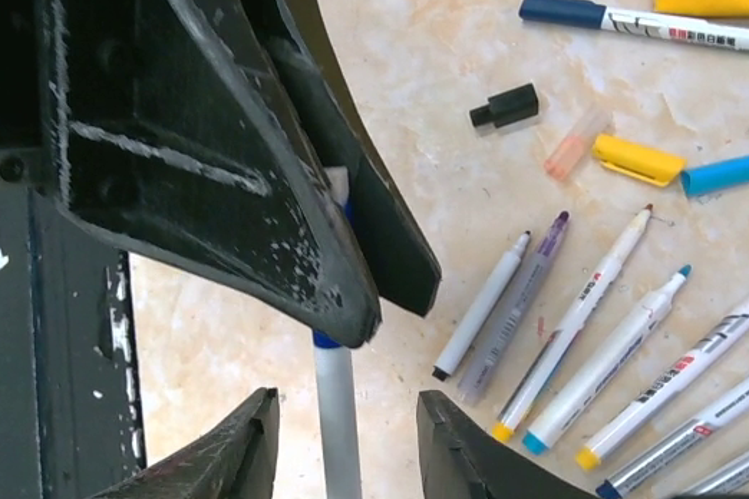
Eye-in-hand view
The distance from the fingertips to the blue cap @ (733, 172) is 21.9 centimetres.
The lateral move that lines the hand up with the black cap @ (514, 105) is 7.9 centimetres to the right.
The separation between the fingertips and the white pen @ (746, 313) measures 19.6 centimetres.
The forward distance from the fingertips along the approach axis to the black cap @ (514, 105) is 18.5 centimetres.
